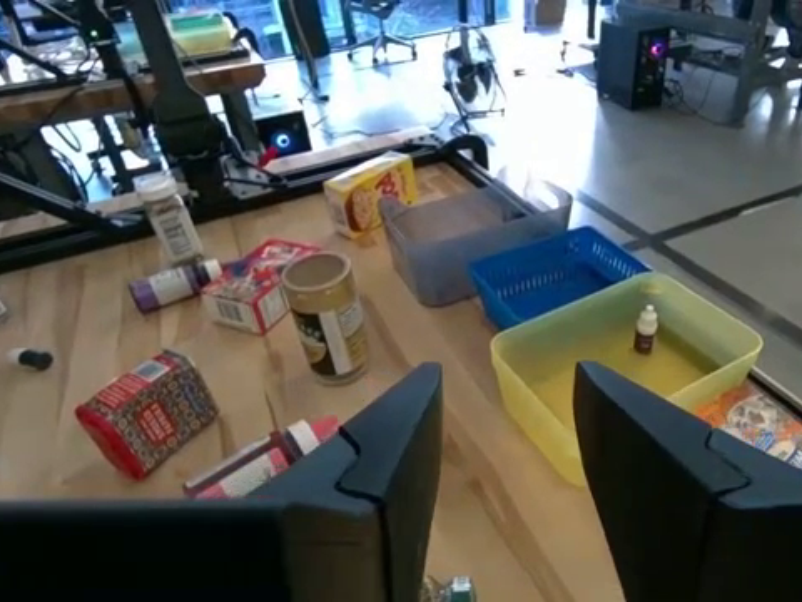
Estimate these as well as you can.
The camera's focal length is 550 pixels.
1. What's the distance to the orange box near (744, 412) from the camera position? No need to be exact.
39 cm or so.
2. Would you say the orange box near (744, 412) is left or right of the gripper?
The answer is right.
3. How far laterally do the gripper fingers have to travel to be aligned with the yellow bin near (707, 348)? No need to be exact.
Estimate: 20 cm to the right.
4. Hey, is the tiny bottle near (647, 318) within 30 cm of your fingertips right now?
No
5. What forward advance puts the fingertips level with the yellow bin near (707, 348)? No need to be exact.
Looks like 33 cm.
6. In the wrist cam view, is the orange box near (744, 412) up or down from where the gripper points, and by how much? No need to be exact.
It's 16 cm down.
